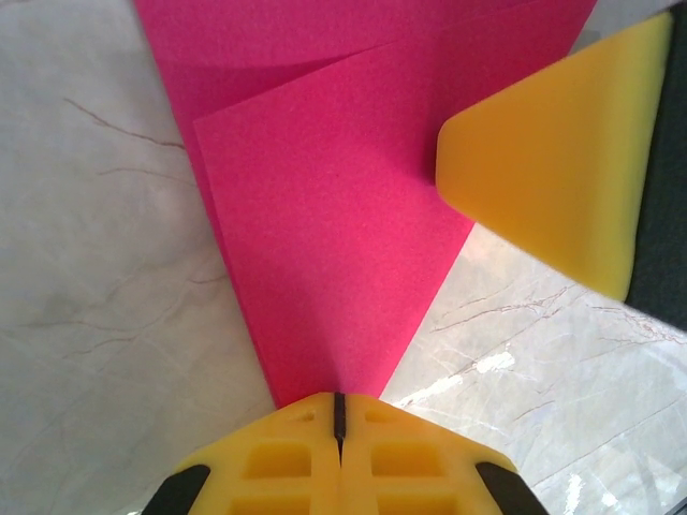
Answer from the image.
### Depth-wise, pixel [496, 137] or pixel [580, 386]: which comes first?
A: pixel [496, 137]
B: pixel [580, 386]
A

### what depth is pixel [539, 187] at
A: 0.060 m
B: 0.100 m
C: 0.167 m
A

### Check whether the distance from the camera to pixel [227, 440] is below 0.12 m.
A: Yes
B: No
A

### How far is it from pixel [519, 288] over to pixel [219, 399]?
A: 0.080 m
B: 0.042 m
A

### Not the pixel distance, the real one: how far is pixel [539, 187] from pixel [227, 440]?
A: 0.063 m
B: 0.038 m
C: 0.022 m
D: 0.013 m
A

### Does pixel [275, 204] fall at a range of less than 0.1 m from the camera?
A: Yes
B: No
A

